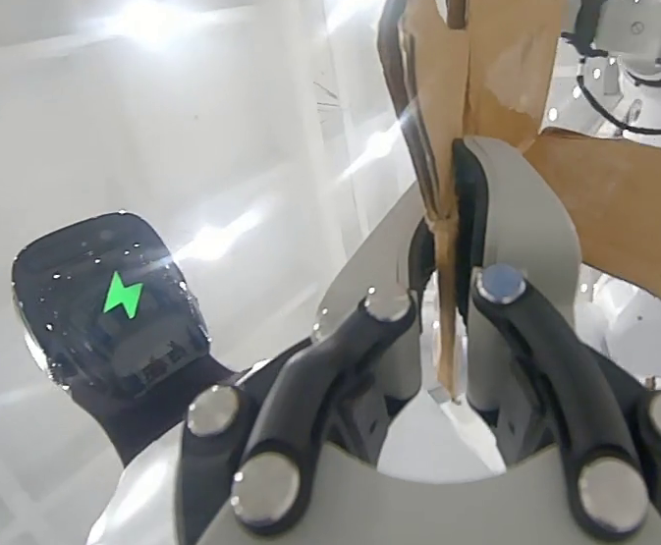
Camera-to-point at x=73, y=435 range?
4.87 m
What's the range from the camera to the point at x=44, y=104?
3.97 m
What distance is the point at x=324, y=182 from the camera at?
5.49 m
the point at x=606, y=408 further than 0.03 m from cam
yes
Okay, the point at x=398, y=492 versus the point at x=72, y=60: which one's closer to the camera?
the point at x=398, y=492
How far is the point at x=481, y=342 from where the picture was taken?
0.09 m
I'd like to know the distance between the point at x=606, y=408 and the point at x=44, y=104.
4.75 m
